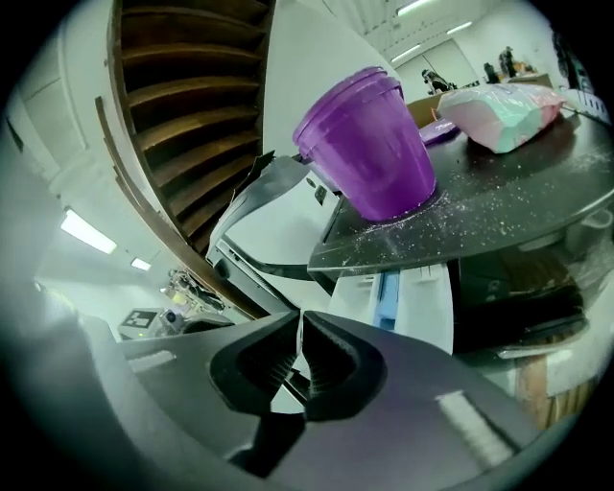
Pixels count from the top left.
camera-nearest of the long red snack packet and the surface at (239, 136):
not in frame
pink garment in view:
no
